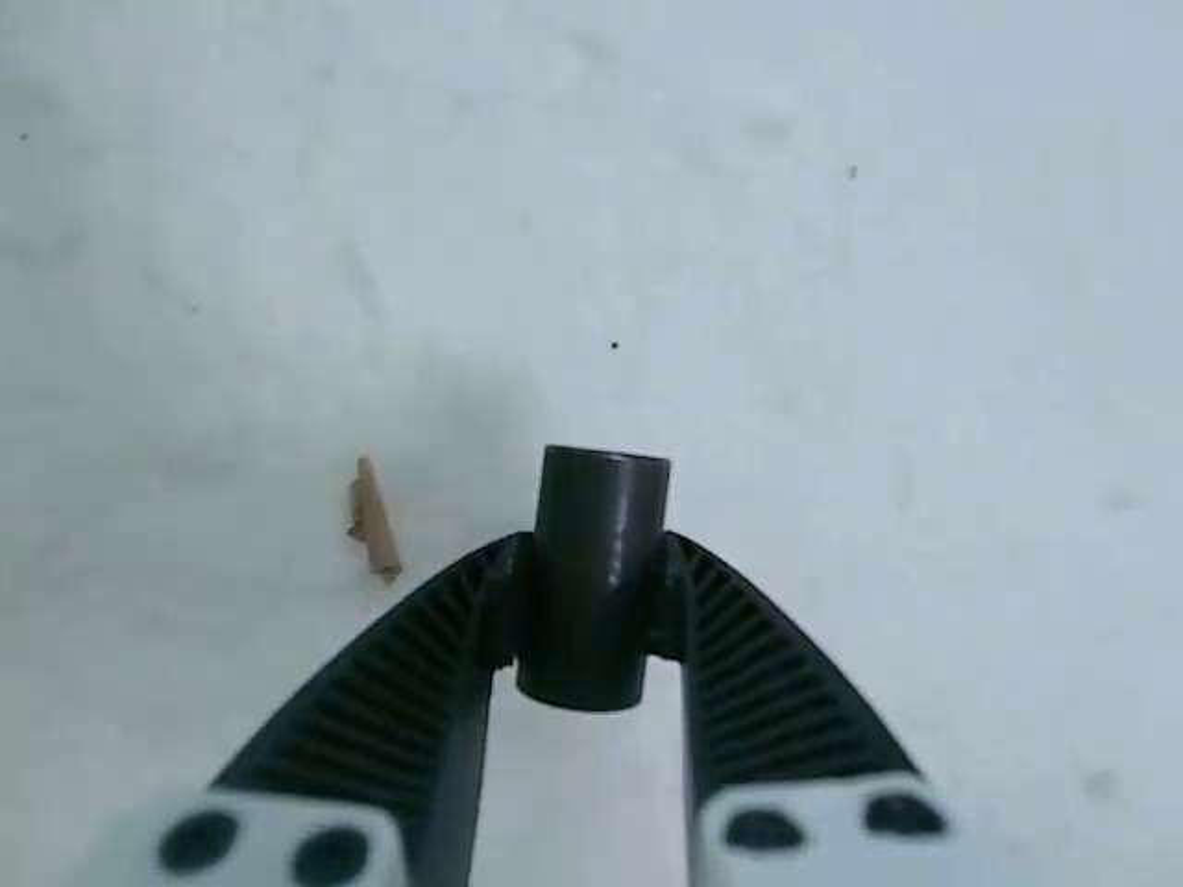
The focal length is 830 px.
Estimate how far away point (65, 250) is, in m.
0.141
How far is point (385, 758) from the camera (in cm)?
8.6
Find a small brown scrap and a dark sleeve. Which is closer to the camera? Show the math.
Small brown scrap: at (374, 523), depth ≈ 14.6 cm
Dark sleeve: at (601, 527), depth ≈ 11.5 cm
Compare the depths: 11.5 < 14.6
Closer: dark sleeve
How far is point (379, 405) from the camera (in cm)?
14.6
